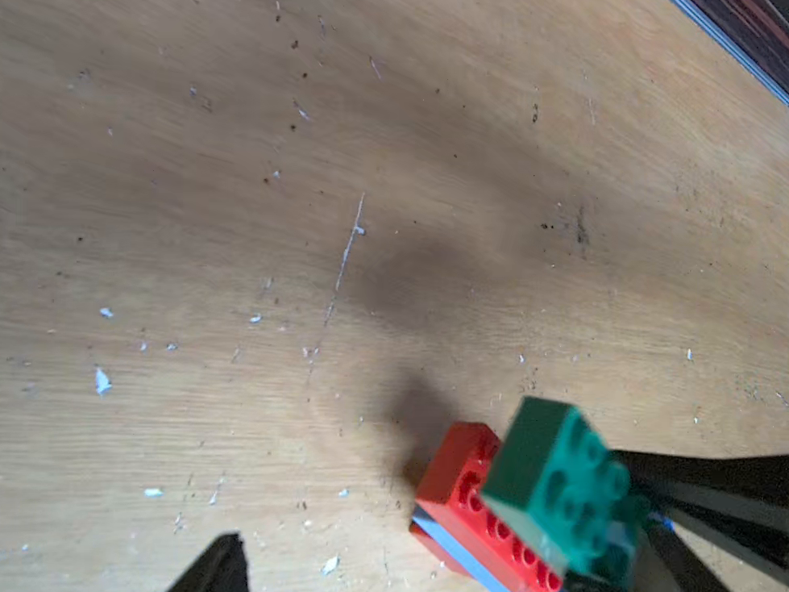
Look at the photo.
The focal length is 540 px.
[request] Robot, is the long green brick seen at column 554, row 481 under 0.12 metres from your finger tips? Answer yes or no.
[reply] yes
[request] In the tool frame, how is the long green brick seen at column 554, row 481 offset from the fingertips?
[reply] right 0.034 metres, down 0.034 metres and forward 0.046 metres
